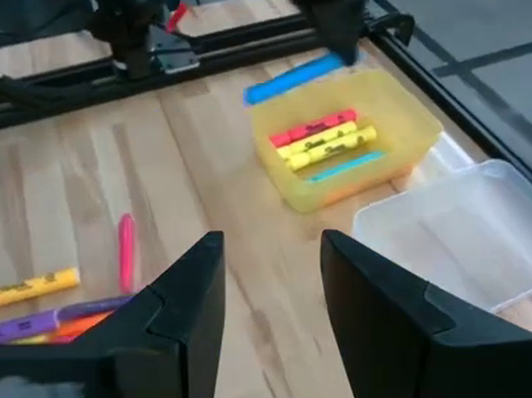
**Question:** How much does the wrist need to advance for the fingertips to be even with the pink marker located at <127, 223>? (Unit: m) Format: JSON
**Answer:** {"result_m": 0.319}

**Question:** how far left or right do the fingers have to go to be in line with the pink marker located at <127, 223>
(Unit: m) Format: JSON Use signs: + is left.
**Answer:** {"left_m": 0.132}

